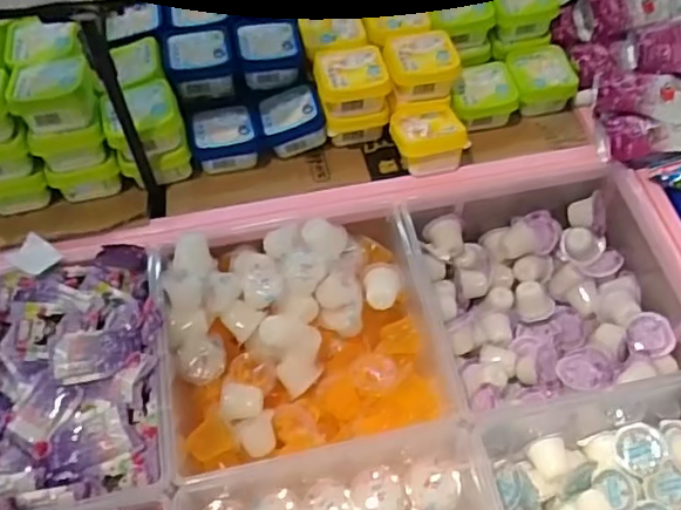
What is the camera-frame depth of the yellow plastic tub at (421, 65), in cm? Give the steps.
Opposite edges: (383, 58), (460, 59)
Physical size across the view ≈ 8.5 cm
Size in pixels = √((460 - 383)² + (59 - 58)²) = 77 px
Focal length ≈ 700 px
Depth = focal length × physical size / size in pixels = 700 × 8.5 / 77 = 77.3 cm
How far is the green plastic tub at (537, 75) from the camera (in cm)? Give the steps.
Opposite edges: (535, 47), (554, 112)
Physical size across the view ≈ 7.9 cm
Size in pixels = √((554 - 535)² + (112 - 47)²) = 68 px
Depth = focal length × physical size / size in pixels = 700 × 7.9 / 68 = 81.3 cm
